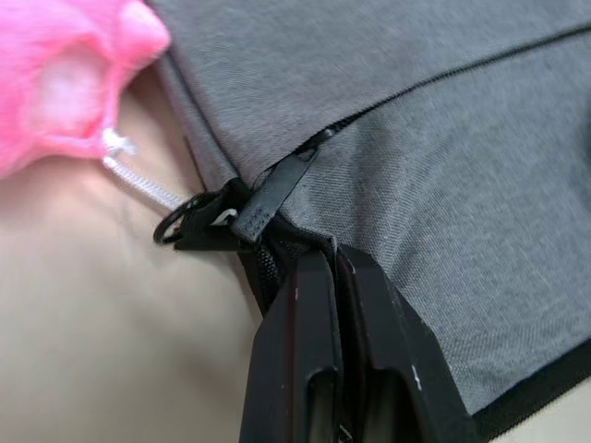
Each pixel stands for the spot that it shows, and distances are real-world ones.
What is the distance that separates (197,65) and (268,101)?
0.026 m

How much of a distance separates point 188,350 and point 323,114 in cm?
7.9

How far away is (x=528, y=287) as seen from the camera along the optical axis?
0.104m

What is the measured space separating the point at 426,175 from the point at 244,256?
0.191 ft

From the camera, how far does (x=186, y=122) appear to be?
0.113 metres

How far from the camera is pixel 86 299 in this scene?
105 millimetres

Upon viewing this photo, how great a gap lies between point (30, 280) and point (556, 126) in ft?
0.582

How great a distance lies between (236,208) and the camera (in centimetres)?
10.4

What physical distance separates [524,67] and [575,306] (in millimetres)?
86

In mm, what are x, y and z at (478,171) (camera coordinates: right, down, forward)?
(57, -16, 114)

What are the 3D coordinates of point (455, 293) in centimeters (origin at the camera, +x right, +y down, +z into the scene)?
(4.3, 1.9, 9.9)

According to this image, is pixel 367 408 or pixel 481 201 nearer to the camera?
pixel 367 408

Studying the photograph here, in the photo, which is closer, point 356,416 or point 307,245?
point 356,416

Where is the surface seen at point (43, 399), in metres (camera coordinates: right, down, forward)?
(-0.064, 0.045, 0.091)

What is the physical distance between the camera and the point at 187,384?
9.9 cm

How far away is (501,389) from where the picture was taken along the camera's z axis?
0.315 feet

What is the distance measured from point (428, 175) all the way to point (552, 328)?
0.056 metres

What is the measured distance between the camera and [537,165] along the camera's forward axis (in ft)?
0.392

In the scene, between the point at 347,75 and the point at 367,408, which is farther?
the point at 347,75

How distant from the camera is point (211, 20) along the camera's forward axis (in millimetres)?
121

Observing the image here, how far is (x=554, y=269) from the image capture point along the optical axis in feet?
0.357
